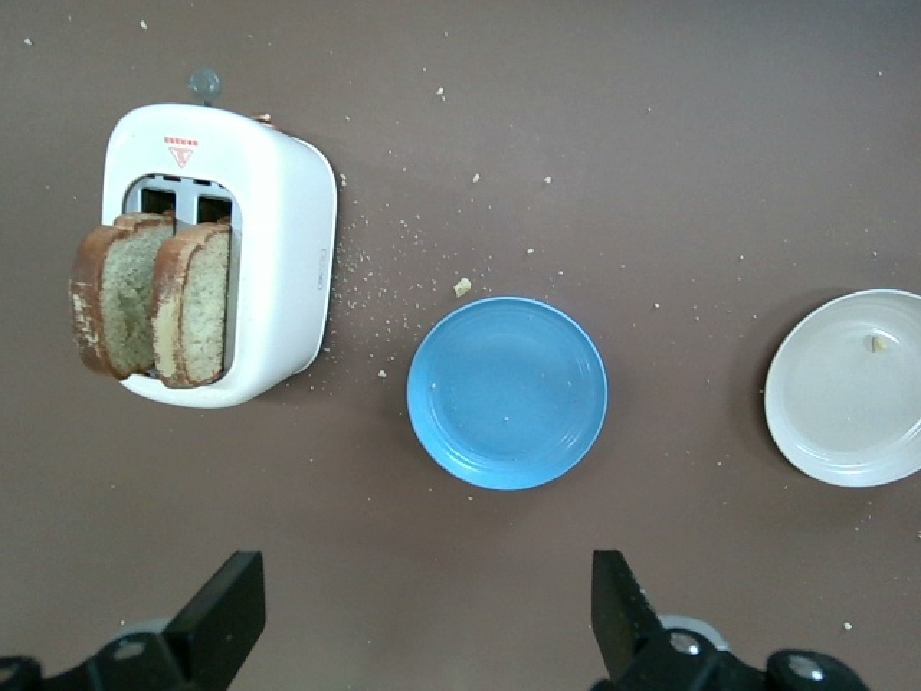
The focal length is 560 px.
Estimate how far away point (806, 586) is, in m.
0.602
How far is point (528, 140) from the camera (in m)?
0.528
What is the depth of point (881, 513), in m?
0.581
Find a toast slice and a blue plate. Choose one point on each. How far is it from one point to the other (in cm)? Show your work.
Toast slice: pixel (112, 265), depth: about 34.5 cm
Blue plate: pixel (507, 395), depth: about 57.1 cm
Gap across the image: about 28.1 cm
Depth gap = 57.1 - 34.5 = 22.6 cm
Distance = sqrt(gap across the image^2 + depth gap^2) = sqrt(28.1^2 + 22.6^2) = 36.1 cm
